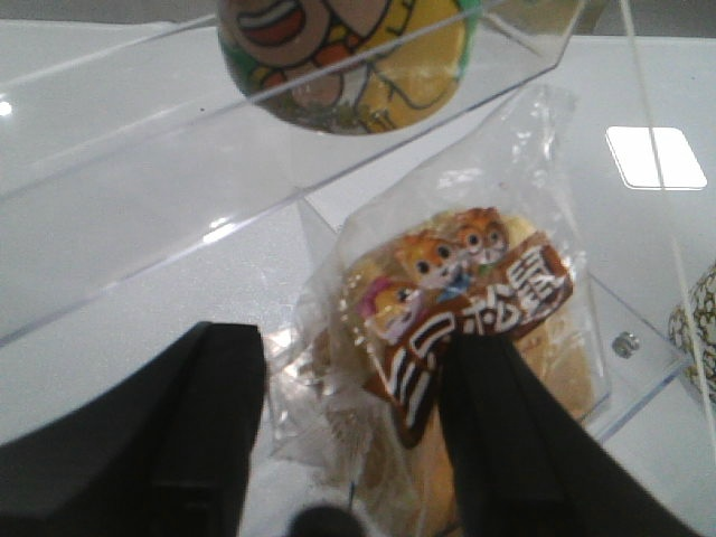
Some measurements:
Q1. How far is the spot at (312, 261) from me, looking through this camera? In centimeters, please. Answer in JSON.
A1. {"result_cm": 35.3}

Q2. Which of the spot at (622, 53) and the spot at (597, 449) is at the greater distance from the camera? Answer in JSON.
A2. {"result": "spot at (622, 53)"}

Q3. Determine the distance from the spot at (597, 449) to the spot at (312, 261). In centimeters, please. Answer in JSON.
A3. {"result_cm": 27.9}

Q4. Need depth of the spot at (149, 55) from the camera. In centimeters, please. Answer in JSON.
A4. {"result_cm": 46.8}

